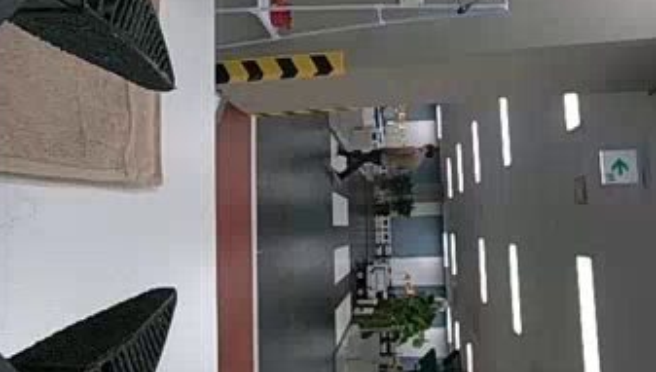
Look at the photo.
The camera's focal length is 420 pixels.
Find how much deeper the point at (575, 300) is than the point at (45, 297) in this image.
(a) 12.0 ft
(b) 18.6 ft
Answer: (a) 12.0 ft
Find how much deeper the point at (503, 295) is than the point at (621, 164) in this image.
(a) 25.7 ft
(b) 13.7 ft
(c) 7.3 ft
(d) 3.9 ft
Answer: (b) 13.7 ft
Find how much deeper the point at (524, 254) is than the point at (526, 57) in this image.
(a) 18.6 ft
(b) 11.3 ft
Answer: (b) 11.3 ft
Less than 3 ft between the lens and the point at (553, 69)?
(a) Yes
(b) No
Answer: (b) No
